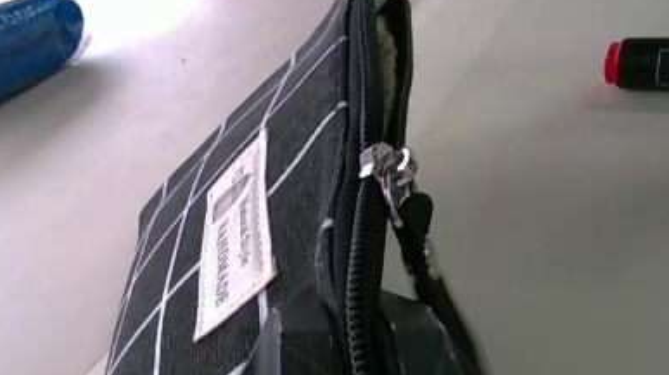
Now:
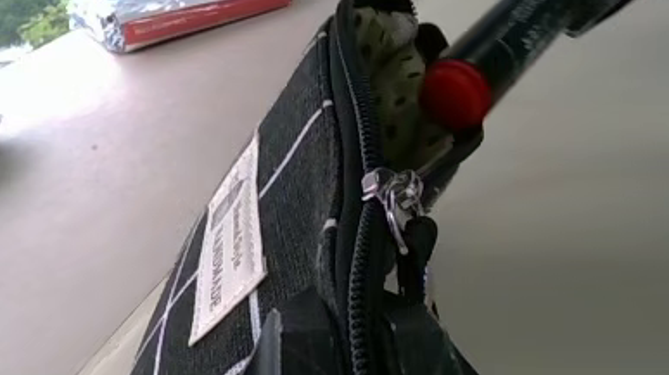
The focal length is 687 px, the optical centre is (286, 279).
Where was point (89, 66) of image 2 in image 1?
out of view
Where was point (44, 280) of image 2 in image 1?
[145, 185]
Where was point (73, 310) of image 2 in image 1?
hidden
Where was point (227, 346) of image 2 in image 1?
moved
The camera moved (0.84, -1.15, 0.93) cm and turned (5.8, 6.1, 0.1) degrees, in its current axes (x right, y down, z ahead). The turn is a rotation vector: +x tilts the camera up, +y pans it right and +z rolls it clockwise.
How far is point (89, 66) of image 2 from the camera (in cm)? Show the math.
Same point in image 1: out of view, so can't triangulate
Depth by eye: about 57.1 cm
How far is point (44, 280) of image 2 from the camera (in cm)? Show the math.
Same point in image 1: (145, 185)
Lens distortion: small
Corrected for the turn = (145, 185) rotated by (-5.8, -6.1, -0.1) degrees = (68, 254)
Parallax in y = 254 - 280 = -26 px
Pixels from centre = 254 - 279 = -25 px
Depth = (focal length * move down - pixels from centre * move ahead) / parallax = (687 * (-1.15) - (-25) * 0.93) / (-26) = (-790.05 - (-23.25)) / (-26) = -766.8 / (-26) = 29.5 cm
